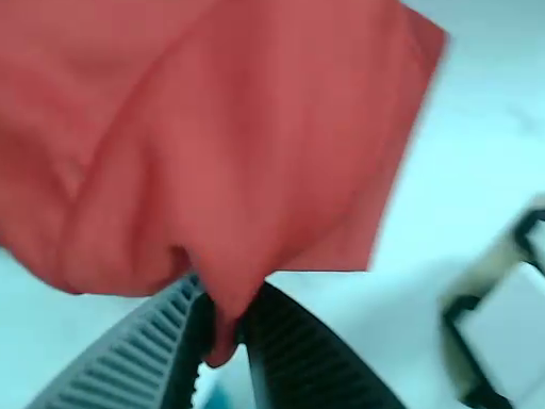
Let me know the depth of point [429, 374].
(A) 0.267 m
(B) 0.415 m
A

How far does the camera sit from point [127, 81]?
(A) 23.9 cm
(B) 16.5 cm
B

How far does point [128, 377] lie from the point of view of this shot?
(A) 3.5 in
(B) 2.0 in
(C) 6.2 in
A

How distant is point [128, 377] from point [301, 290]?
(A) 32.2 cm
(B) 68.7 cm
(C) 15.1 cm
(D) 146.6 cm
C

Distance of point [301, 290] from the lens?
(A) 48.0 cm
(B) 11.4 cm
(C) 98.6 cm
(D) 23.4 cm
D

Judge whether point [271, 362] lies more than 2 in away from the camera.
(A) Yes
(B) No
A

